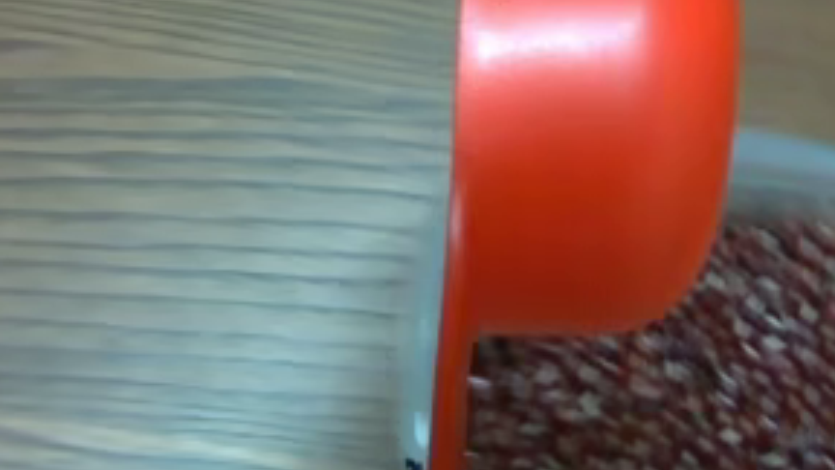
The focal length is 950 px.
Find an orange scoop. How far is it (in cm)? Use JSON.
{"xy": [598, 1], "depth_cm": 8.9}
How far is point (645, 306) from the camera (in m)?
0.103
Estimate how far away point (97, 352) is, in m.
0.292
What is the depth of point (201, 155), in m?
0.309
